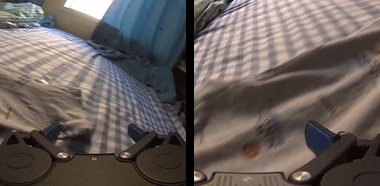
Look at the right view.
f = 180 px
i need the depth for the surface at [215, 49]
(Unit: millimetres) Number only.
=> 358
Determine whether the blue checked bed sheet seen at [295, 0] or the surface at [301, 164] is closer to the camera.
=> surface at [301, 164]
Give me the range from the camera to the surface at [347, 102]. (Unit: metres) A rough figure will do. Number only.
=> 0.18
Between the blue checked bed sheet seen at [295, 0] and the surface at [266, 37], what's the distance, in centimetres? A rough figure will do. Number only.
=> 17
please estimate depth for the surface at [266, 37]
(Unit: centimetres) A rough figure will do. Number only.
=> 33
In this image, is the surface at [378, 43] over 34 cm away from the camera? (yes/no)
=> no
